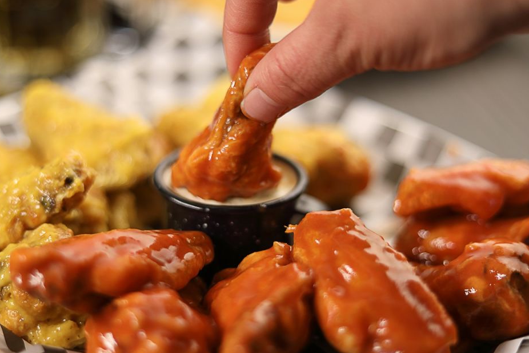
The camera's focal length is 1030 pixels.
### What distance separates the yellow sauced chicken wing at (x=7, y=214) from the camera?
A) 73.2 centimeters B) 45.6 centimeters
B) 45.6 centimeters

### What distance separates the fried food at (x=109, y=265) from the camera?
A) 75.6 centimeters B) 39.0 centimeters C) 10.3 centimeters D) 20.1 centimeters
B) 39.0 centimeters

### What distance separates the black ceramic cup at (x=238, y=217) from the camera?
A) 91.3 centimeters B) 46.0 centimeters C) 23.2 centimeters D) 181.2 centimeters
B) 46.0 centimeters

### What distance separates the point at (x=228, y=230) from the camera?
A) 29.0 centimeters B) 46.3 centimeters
B) 46.3 centimeters

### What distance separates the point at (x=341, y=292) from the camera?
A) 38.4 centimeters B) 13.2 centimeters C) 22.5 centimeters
A) 38.4 centimeters

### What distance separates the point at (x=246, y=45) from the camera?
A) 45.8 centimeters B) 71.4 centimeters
A) 45.8 centimeters

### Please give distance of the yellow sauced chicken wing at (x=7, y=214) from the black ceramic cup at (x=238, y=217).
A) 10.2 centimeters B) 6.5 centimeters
A) 10.2 centimeters

